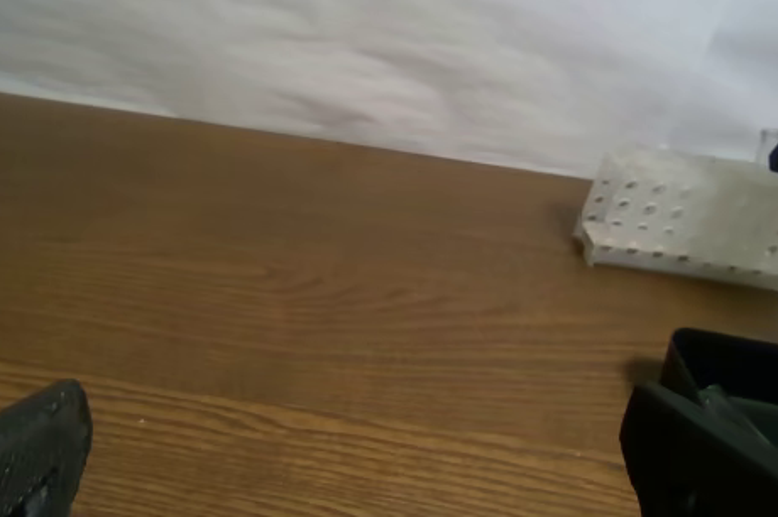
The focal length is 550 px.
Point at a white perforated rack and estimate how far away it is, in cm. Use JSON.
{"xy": [692, 215], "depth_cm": 44.9}
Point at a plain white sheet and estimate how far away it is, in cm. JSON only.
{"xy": [523, 38], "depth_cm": 56.6}
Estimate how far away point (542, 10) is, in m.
0.552
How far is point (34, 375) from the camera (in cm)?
30.6
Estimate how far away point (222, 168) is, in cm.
55.2
